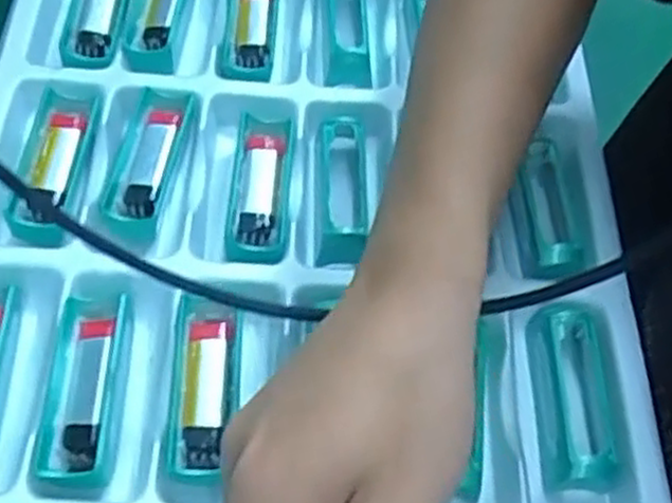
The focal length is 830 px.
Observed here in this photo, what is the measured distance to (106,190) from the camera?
0.39m

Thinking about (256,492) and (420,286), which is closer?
(256,492)

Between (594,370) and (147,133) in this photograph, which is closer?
(594,370)

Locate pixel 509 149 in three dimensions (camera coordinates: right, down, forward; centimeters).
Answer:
(6.5, -3.8, 31.2)

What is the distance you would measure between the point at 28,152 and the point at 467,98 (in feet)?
0.72

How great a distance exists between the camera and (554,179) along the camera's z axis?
0.41m

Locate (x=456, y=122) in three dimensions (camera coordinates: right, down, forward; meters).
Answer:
(0.046, -0.049, 0.314)

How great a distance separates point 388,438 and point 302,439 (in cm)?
2.6

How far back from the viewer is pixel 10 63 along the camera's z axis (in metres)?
0.43

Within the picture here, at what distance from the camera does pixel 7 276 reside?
0.36 m

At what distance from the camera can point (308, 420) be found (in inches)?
9.81

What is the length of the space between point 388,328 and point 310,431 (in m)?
0.04

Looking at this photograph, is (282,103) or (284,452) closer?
(284,452)

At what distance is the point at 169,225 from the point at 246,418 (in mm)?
183

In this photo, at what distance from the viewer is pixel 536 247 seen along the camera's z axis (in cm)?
39.6

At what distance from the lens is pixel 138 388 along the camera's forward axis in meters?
0.37

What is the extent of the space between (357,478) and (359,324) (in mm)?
51

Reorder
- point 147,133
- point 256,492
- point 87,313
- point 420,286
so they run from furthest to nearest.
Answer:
point 147,133, point 87,313, point 420,286, point 256,492

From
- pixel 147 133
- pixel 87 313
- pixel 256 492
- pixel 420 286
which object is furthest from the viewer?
pixel 147 133

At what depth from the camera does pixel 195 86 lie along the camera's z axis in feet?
1.41

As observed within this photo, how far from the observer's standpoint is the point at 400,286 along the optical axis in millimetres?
277

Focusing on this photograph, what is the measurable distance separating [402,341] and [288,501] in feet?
0.20

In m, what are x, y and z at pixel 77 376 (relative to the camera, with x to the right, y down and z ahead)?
(-0.108, 0.052, 0.345)
